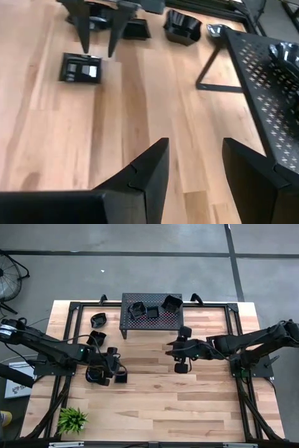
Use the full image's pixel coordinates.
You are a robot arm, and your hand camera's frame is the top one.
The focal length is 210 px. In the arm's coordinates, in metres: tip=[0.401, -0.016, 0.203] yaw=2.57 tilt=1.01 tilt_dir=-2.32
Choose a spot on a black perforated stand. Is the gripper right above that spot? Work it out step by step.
Black perforated stand: pixel (277, 110)
Spot straight below the gripper: (144, 214)
Gap right in the image ~ 0.140 m
Gap up in the image ~ 0.104 m
Image right, in the arm's axes = (cos(yaw), sin(yaw)) = (cos(2.57), sin(2.57)) = (-0.841, 0.541)
Image up, in the arm's axes = (-sin(yaw), cos(yaw)) = (-0.541, -0.841)
Move = gap right * image right + gap up * image up = 0.140 * (-0.841, 0.541) + 0.104 * (-0.541, -0.841) = (-0.174, -0.012) m
Target = tip + move = (0.401, -0.016) + (-0.174, -0.012) = (0.227, -0.028) m
Distance to move = sqrt((-0.174)**2 + (-0.012)**2) = 0.174 m
Lined up (within 0.02 m)? 0.174 >= 0.02, so no
